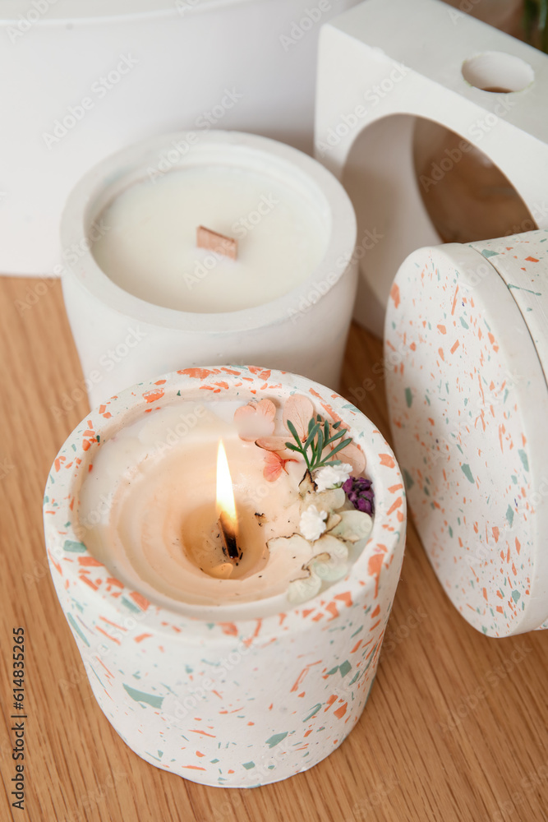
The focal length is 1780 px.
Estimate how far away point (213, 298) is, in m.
0.522
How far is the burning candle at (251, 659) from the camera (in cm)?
46.1
